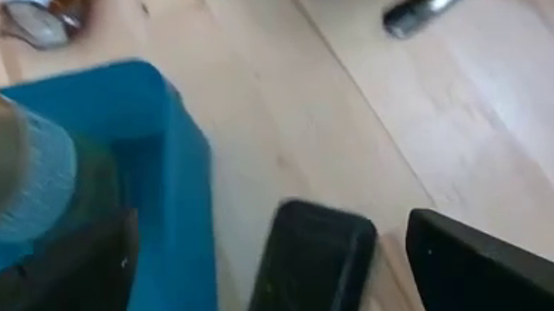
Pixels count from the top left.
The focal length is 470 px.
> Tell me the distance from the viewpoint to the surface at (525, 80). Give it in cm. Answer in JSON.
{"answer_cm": 21.8}
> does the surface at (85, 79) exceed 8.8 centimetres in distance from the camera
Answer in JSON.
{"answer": true}
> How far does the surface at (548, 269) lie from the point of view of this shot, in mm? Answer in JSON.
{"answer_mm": 78}
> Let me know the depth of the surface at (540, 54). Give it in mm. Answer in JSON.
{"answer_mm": 219}
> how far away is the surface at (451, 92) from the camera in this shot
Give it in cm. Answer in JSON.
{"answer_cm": 22.3}
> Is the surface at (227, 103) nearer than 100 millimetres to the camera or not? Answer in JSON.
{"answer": false}
